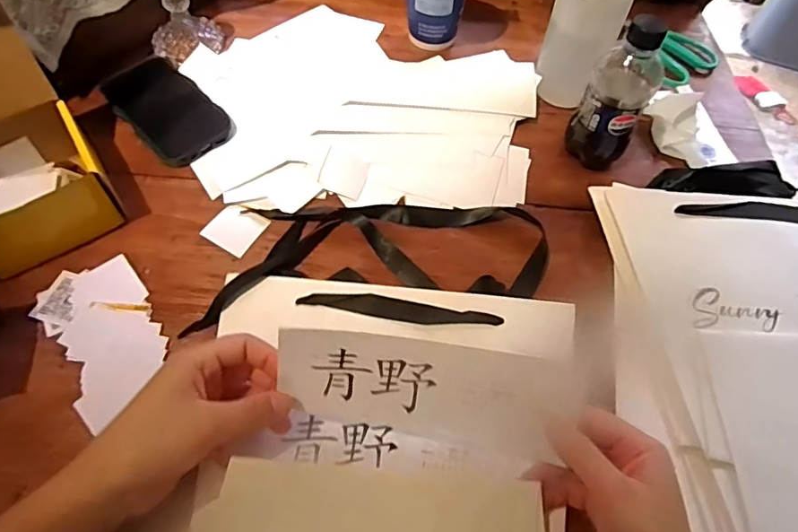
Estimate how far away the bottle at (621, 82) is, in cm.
50.9
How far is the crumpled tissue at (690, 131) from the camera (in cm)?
58.0
